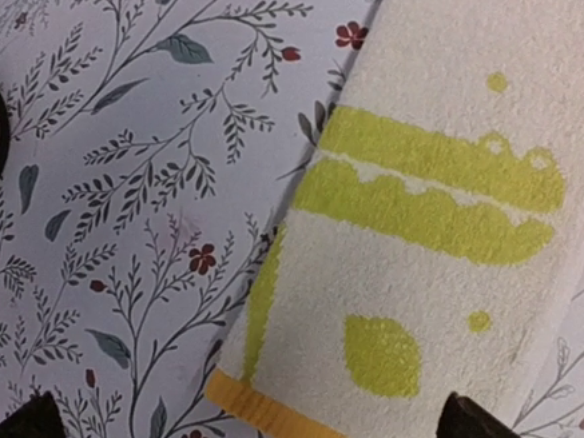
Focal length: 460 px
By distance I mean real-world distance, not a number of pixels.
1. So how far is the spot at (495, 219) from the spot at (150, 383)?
17.4 cm.
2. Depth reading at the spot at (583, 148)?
16.9 cm.
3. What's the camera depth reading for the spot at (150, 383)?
20.5 cm.
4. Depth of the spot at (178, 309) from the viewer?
20.8 cm.
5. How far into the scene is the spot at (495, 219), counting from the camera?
17.5 cm.
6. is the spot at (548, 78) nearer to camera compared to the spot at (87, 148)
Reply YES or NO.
YES.
